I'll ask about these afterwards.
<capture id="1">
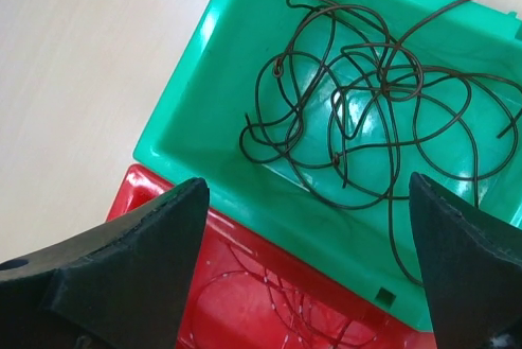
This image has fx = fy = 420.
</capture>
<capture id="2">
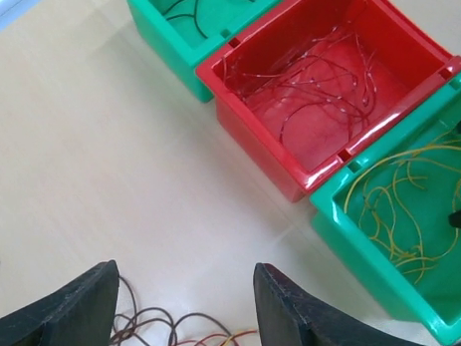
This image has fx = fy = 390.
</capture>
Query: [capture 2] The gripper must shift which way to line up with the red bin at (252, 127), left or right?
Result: right
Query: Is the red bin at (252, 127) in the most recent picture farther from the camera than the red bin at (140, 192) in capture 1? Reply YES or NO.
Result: YES
